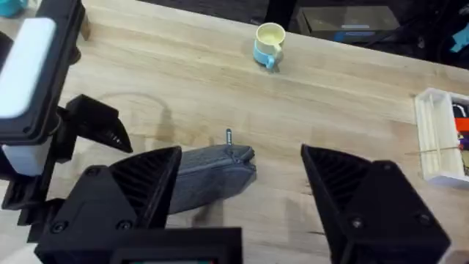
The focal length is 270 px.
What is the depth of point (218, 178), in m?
0.375
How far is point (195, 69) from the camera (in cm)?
54.1
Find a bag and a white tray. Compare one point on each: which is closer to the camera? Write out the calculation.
Bag: pixel (212, 176), depth: about 37.0 cm
White tray: pixel (442, 139), depth: about 50.6 cm
Comparison: 37.0 < 50.6
Closer to the camera: bag
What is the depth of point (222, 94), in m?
0.524
